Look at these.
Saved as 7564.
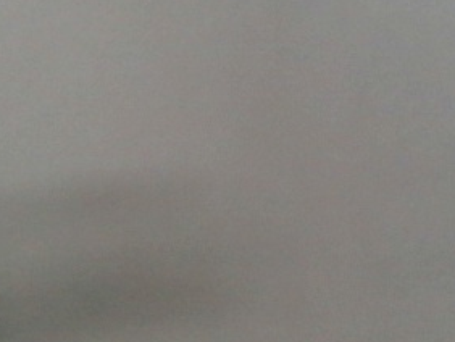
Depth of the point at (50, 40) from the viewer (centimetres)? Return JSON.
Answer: {"answer_cm": 46.9}
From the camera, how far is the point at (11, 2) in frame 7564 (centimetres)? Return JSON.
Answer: {"answer_cm": 46.4}
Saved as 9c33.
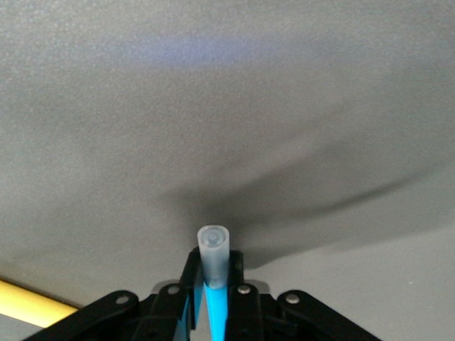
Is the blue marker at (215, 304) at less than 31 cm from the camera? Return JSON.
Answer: {"answer": true}
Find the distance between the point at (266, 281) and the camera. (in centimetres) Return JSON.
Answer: {"answer_cm": 17.0}
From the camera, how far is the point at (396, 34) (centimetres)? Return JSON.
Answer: {"answer_cm": 9.0}
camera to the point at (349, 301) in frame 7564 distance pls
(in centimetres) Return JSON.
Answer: {"answer_cm": 51.0}
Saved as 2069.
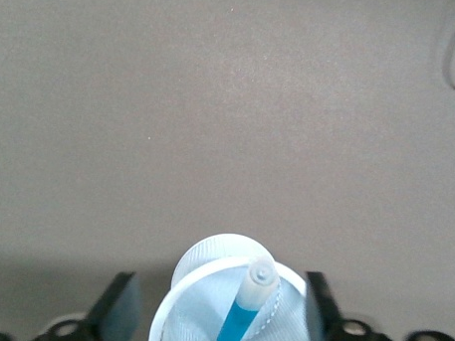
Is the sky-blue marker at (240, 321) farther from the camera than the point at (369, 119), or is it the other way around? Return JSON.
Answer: {"answer": "point at (369, 119)"}
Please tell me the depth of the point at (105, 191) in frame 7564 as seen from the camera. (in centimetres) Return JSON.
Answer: {"answer_cm": 49.9}
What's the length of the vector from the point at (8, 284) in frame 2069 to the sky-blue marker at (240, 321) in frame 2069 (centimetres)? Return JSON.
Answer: {"answer_cm": 16.8}
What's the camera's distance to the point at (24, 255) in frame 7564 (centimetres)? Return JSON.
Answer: {"answer_cm": 51.9}
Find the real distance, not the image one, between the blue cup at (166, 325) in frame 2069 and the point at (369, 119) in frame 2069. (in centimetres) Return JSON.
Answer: {"answer_cm": 21.6}
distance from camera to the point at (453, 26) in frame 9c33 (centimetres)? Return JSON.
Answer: {"answer_cm": 8.9}
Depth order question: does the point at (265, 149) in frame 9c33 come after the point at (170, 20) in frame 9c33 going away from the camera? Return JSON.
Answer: {"answer": true}
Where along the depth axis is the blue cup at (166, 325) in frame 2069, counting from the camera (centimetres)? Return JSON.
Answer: {"answer_cm": 19.3}
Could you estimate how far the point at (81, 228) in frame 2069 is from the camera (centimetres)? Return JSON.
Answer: {"answer_cm": 27.6}
